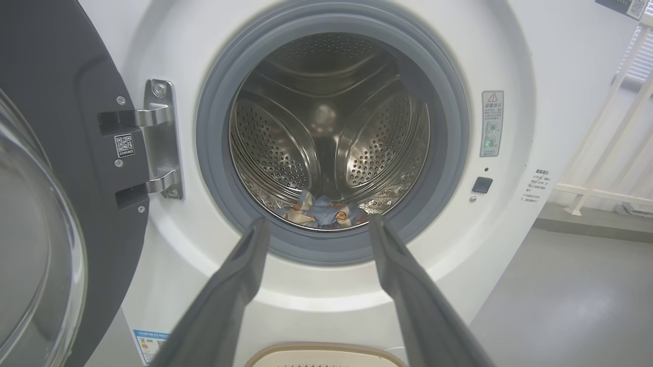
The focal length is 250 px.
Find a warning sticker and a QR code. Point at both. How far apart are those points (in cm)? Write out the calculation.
Warning sticker: at (493, 96), depth ≈ 28.5 cm
QR code: at (123, 139), depth ≈ 22.2 cm
Offset across the image ≈ 38.7 cm
Depth offset = 28.5 − 22.2 = 6.3 cm
Straight-line distance = √(offset across the image² + depth offset²) = √(38.7² + 6.3²) = 39.2 cm
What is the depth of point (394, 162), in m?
0.69
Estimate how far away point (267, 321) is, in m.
0.40
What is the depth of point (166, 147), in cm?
28.4
